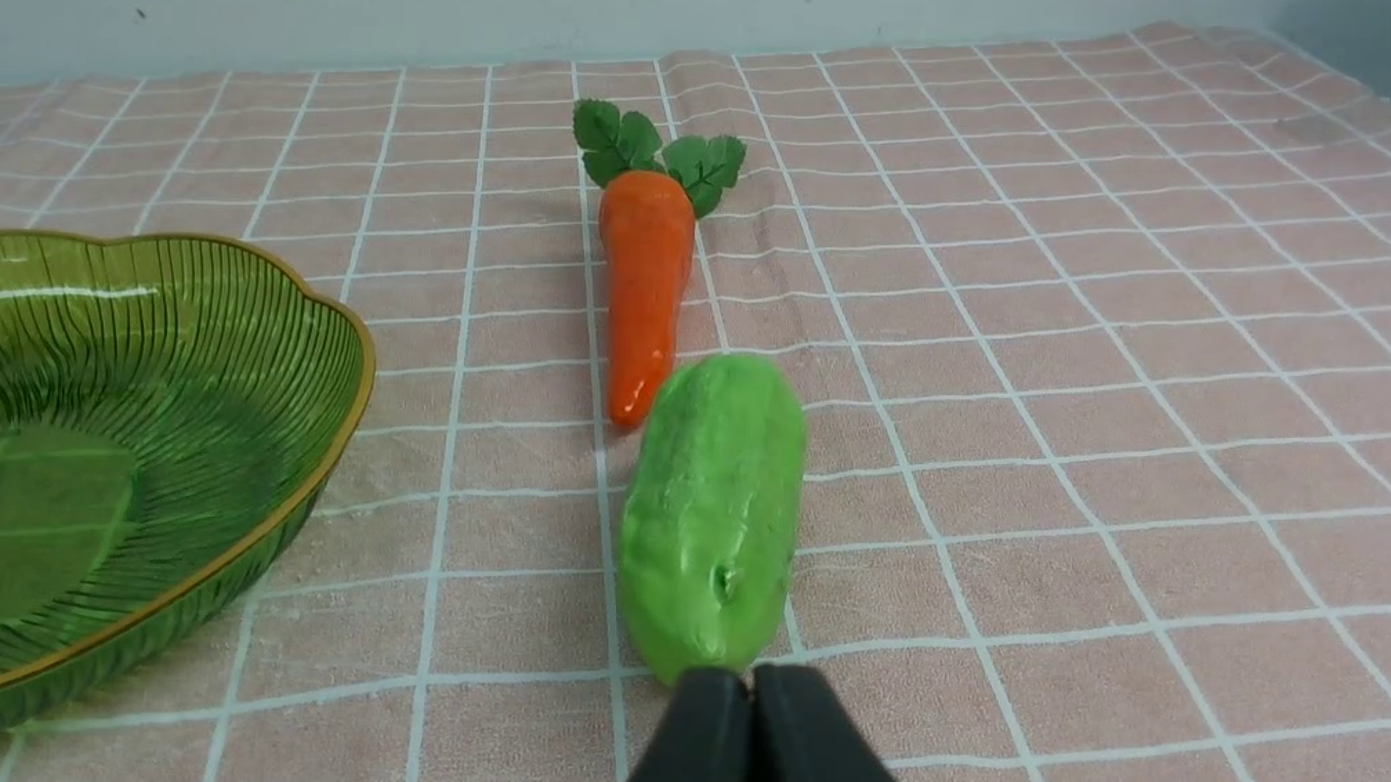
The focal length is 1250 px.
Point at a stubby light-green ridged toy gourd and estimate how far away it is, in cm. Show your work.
Location: (710, 518)
Edges: (625, 509), (796, 531)
Span in pixels = sqrt((796 - 625)**2 + (531 - 509)**2) = 172 px
Real span ~ 4.6 cm
Depth = focal length * real span / span in pixels = 1250 * 4.6 / 172 = 33.4 cm
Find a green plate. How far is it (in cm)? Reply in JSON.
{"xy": [83, 397], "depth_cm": 42.4}
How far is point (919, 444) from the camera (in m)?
0.413
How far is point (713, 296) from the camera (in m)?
0.502
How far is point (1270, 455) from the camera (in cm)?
40.8
